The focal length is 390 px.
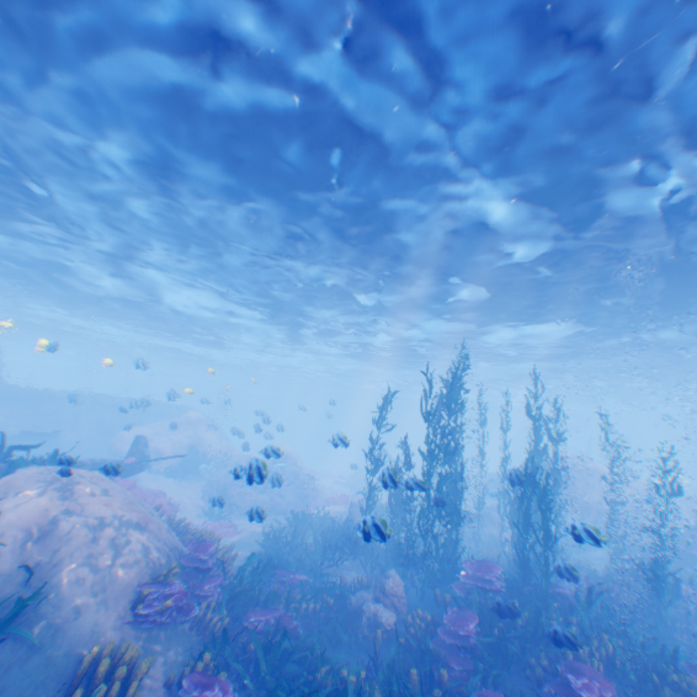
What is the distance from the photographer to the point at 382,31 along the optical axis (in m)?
7.47

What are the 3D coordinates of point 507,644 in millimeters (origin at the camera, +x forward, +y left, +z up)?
(8854, -3737, -6921)

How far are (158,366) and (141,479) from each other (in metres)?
48.1

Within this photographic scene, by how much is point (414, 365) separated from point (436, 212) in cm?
2782

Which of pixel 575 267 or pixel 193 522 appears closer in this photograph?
pixel 575 267

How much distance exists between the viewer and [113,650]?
667 centimetres

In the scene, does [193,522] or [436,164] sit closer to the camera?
[436,164]

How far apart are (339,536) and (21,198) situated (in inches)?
720

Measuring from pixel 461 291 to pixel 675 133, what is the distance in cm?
1088

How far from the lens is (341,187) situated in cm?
1230

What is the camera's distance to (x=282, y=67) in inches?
334

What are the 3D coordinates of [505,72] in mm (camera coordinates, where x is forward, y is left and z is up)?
(7907, -3154, 5513)

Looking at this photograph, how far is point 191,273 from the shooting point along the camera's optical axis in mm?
21259

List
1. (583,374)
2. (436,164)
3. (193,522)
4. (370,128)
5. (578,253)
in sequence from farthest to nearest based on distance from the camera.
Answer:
(583,374), (193,522), (578,253), (436,164), (370,128)

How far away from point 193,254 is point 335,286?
6.84 metres

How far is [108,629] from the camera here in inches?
296

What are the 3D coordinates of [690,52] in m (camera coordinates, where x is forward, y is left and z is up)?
(7.04, -6.21, 5.36)

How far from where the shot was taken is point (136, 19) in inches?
312

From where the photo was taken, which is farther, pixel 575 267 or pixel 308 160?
pixel 575 267

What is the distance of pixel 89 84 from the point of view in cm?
964

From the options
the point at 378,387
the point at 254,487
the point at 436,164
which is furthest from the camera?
the point at 378,387

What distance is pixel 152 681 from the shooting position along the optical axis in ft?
23.5

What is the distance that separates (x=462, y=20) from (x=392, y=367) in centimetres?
3650
